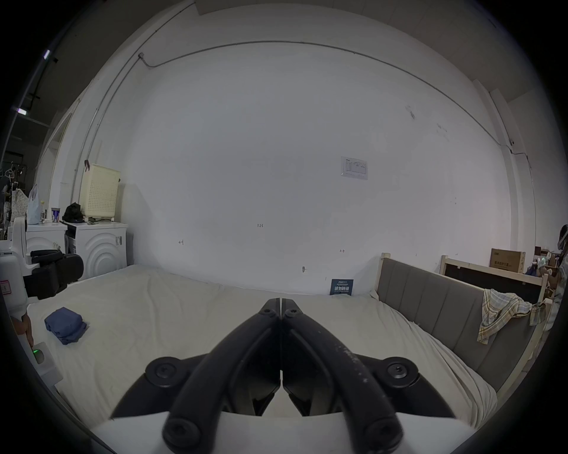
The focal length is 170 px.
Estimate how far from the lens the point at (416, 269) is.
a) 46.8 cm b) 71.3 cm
b)
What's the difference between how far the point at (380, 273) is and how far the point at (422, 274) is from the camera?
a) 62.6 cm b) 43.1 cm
b)
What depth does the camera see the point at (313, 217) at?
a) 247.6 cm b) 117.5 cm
b)
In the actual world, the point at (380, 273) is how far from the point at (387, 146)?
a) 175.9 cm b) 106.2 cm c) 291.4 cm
b)
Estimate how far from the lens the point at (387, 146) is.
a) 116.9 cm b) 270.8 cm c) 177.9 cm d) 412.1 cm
a)
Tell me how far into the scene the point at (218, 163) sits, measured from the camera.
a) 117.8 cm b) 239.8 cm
a)
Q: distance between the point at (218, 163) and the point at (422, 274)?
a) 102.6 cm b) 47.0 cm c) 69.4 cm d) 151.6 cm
d)
